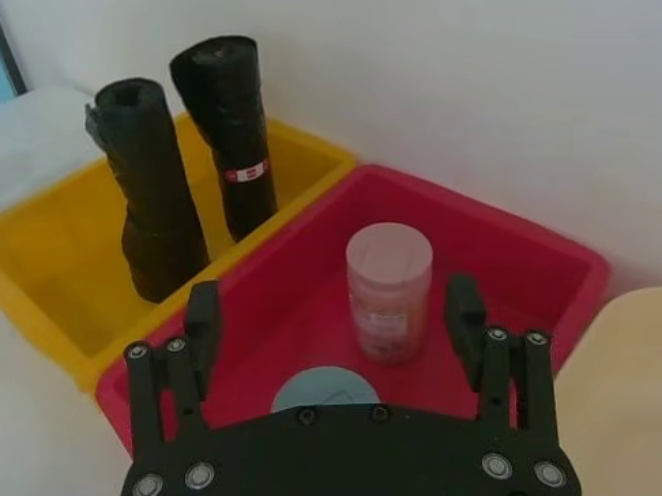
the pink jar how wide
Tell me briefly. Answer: The pink jar: about 4.5 centimetres.
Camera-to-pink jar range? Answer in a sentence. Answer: It's 29.6 centimetres away.
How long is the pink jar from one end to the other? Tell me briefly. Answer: Roughly 8.8 centimetres.
